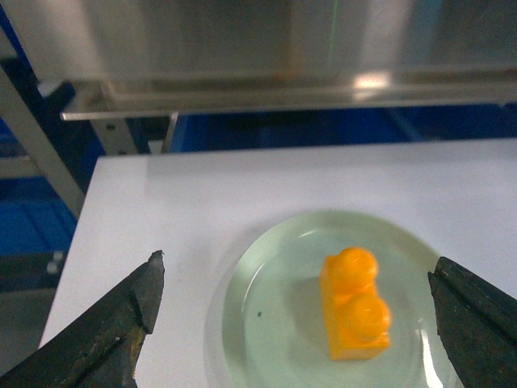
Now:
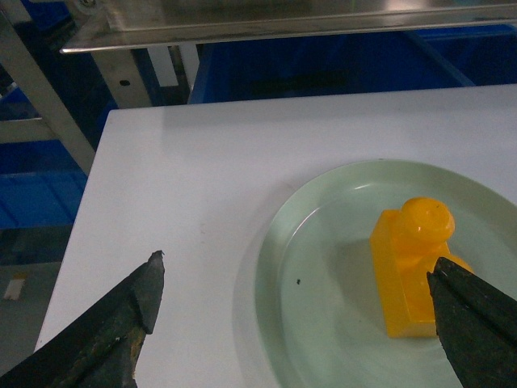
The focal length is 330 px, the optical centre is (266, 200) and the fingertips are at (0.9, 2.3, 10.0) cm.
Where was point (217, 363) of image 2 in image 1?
[190, 384]
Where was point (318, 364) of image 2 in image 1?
[273, 384]
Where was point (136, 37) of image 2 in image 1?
[127, 104]
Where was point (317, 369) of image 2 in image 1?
out of view
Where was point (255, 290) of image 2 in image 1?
[223, 321]
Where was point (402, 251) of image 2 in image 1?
[339, 290]
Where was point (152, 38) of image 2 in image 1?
[141, 106]
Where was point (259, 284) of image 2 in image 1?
[227, 316]
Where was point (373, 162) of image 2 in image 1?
[324, 212]
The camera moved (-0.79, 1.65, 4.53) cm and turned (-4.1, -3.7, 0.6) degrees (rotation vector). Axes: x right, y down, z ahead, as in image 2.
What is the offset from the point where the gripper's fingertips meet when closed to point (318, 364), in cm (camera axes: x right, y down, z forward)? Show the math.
Match in image 1: (273, 384)
Lens distortion: small
Without the rotation = (273, 384) rotated by (4.1, 3.7, -0.6) degrees = (295, 355)
Parallax in x = 295 − 318 = -23 px
Pixels from centre = 295 − 266 = 29 px
Depth = (focal length × move right − pixels from centre × move ahead) / parallax = (330 × (-0.79) − 29 × 4.53) / (-23) = (-260.7 − 131.37) / (-23) = -392.07 / (-23) = 17.0 cm
Right of the camera ≈ 2.7 cm
Down from the camera ≈ 8.6 cm
From the fingertips = (right, down, depth) − fingertips = (2.7, 8.6, 17.0) − (0.9, 2.3, 10.0) = (1.8, 6.3, 7.0) cm
Is that point where the fingertips would close? no
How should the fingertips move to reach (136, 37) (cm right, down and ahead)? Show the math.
Match in image 1: (127, 104)
Lens distortion: small
Without the rotation = (127, 104) rotated by (4.1, 3.7, -0.6) degrees = (147, 82)
Parallax in y = 82 − 37 = 45 px
Pixels from centre = 82 − 200 = -118 px
Depth = (focal length × move down − pixels from centre × move ahead) / parallax = (330 × 1.65 − (-118) × 4.53) / 45 = (544.5 − (-534.54)) / 45 = 1079.04 / 45 = 24.0 cm
Right of the camera ≈ -9.6 cm
Down from the camera ≈ -12.0 cm
From the fingertips = (right, down, depth) − fingertips = (-9.6, -12.0, 24.0) − (0.9, 2.3, 10.0) = (-10.5, -14.3, 14.0) cm
Is that point where the fingertips would close? no
